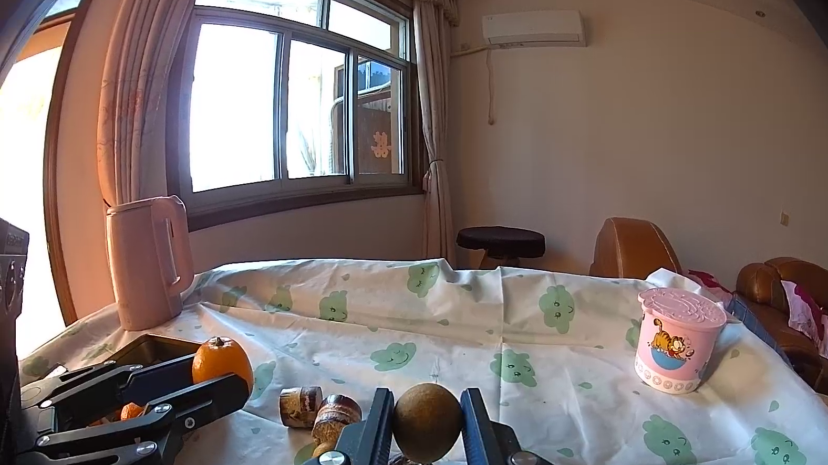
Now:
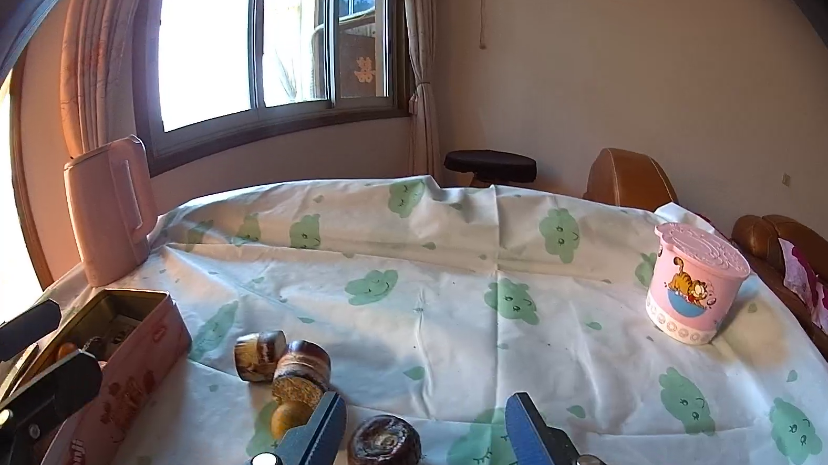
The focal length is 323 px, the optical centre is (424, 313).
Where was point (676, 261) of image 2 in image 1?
[656, 322]
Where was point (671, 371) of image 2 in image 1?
[655, 417]
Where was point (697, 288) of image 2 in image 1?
[676, 343]
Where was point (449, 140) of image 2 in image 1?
[461, 217]
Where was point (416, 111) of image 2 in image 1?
[430, 188]
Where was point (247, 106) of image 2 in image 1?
[271, 176]
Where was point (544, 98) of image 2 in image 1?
[550, 172]
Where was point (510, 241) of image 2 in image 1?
[513, 317]
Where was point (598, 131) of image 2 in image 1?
[602, 201]
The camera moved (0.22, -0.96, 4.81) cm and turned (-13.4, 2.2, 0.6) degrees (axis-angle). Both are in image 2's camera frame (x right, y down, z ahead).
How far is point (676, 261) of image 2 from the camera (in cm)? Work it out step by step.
In image 1: (656, 322)
Lens distortion: too large to triangulate
Estimated depth ≈ 20.2 cm
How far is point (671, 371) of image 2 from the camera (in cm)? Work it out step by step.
In image 1: (655, 417)
Lens distortion: too large to triangulate
Estimated depth ≈ 19.4 cm
